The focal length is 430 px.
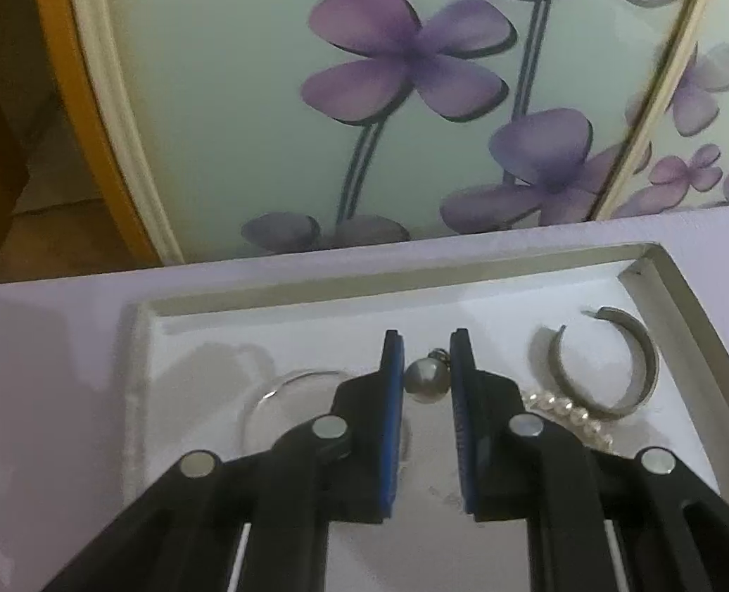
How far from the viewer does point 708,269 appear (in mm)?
247

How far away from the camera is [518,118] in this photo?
57.5 centimetres

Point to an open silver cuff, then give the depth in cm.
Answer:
(604, 363), 20.7 cm

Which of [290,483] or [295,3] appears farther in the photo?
[295,3]

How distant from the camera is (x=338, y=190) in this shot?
648 mm

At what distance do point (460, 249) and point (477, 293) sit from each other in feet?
0.133

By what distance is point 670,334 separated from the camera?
0.212 meters

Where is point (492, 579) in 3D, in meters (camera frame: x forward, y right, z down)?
(0.150, 0.049, 0.124)

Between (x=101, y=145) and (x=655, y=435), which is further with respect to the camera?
(x=101, y=145)

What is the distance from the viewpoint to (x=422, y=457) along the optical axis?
0.599 feet

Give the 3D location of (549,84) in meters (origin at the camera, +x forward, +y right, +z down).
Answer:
(0.525, 0.261, -0.302)

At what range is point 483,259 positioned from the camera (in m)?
0.217

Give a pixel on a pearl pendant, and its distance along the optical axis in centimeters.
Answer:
(426,377), 12.5 centimeters

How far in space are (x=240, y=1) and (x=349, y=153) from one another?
27.0 centimetres

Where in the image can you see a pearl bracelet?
[569,412]

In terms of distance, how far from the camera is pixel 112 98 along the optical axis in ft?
1.415

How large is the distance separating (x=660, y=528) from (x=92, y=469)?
0.731 ft

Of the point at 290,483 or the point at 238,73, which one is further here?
the point at 238,73

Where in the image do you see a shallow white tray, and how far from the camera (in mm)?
[710, 342], 188 mm

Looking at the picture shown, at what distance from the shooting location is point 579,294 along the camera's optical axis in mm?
228

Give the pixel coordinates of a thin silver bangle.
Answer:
[281,391]

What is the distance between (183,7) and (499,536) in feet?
1.766
